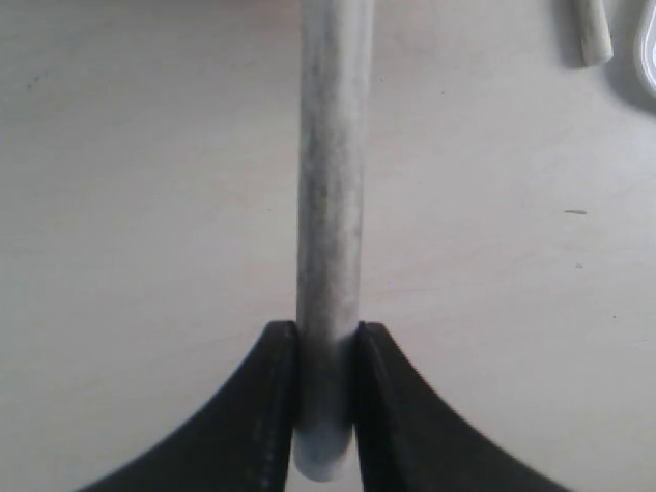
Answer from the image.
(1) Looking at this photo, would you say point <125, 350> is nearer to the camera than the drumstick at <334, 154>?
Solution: No
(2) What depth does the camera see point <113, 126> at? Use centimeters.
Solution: About 26.4 cm
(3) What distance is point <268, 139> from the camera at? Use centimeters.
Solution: About 27.6 cm
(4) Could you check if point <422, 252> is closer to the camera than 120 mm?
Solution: No
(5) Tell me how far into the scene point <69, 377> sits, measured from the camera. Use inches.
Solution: About 10.6 in
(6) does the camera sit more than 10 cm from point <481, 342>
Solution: Yes
